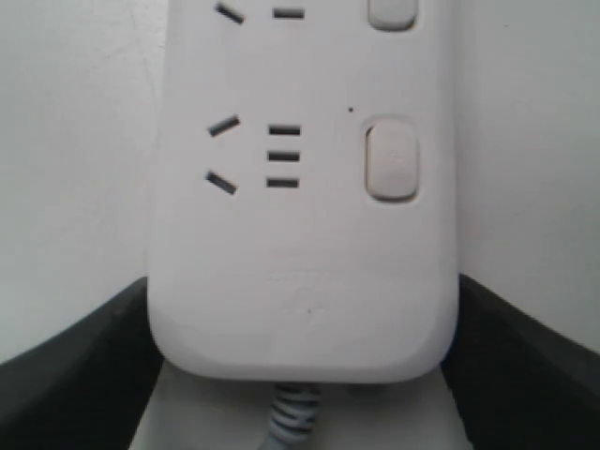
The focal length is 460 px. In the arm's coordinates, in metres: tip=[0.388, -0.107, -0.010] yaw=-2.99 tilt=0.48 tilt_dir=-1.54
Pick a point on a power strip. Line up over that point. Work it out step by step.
Power strip: at (301, 234)
Spot straight below the gripper: (304, 327)
Error right in the image ≈ -0.003 m
Error up in the image ≈ 0.023 m
Image right, in the arm's axes = (cos(yaw), sin(yaw)) = (cos(-2.99), sin(-2.99)) = (-0.989, -0.151)
Image up, in the arm's axes = (-sin(yaw), cos(yaw)) = (0.151, -0.989)
Move = error right · image right + error up · image up = -0.003 · (-0.989, -0.151) + 0.023 · (0.151, -0.989) = (0.006, -0.022) m
Goal = tip + move = (0.388, -0.107) + (0.006, -0.022) = (0.394, -0.129) m
Length of the move = √(0.006² + (-0.022)²) = 0.023 m
Lined up to begin with (within 0.02 m)? 0.023 ≥ 0.02, so no
